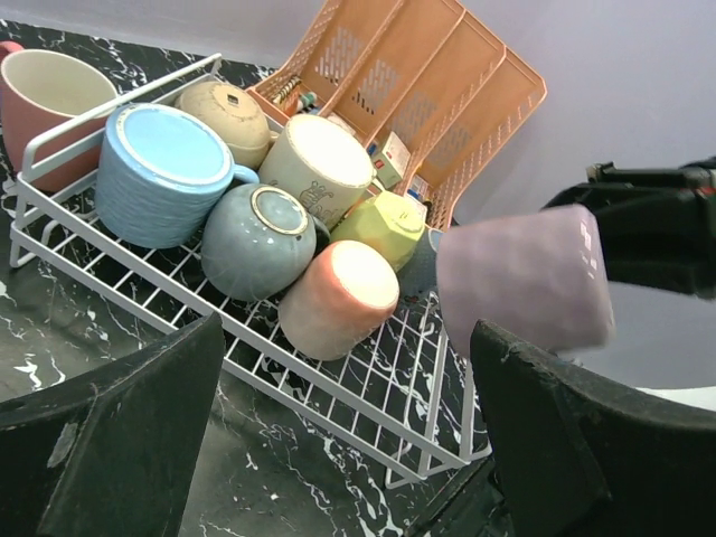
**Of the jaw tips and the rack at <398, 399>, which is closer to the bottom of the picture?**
the rack at <398, 399>

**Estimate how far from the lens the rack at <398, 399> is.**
20.0 inches

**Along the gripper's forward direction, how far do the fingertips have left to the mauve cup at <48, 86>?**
11.0 inches

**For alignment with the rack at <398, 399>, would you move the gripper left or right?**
right

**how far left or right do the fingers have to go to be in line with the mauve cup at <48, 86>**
left: 10.3 inches

